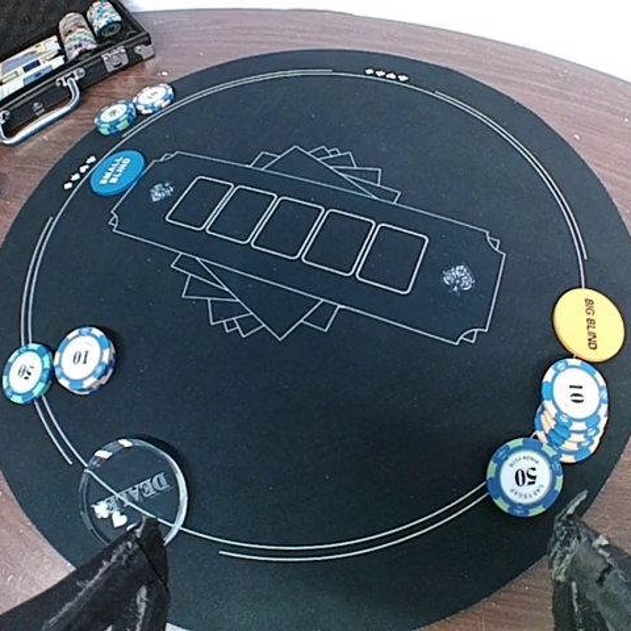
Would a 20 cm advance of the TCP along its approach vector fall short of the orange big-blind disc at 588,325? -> No
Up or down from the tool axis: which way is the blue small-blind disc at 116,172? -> Up
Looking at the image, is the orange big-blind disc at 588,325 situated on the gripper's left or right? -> Right
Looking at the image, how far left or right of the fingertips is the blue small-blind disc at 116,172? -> 19.0 cm to the left
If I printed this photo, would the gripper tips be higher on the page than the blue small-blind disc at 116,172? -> No
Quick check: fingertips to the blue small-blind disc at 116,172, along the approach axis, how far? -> ~26.7 cm
